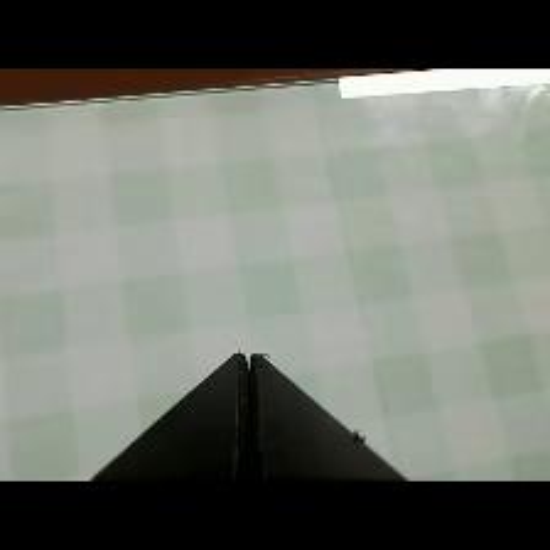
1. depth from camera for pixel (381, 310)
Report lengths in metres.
0.402 metres
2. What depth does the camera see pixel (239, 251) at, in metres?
0.401 metres
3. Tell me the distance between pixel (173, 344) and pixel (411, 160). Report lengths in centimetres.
22.0 centimetres
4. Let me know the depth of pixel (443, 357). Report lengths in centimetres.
39.9 centimetres
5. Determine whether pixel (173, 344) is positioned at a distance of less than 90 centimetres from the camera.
yep
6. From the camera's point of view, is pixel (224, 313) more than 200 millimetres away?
yep
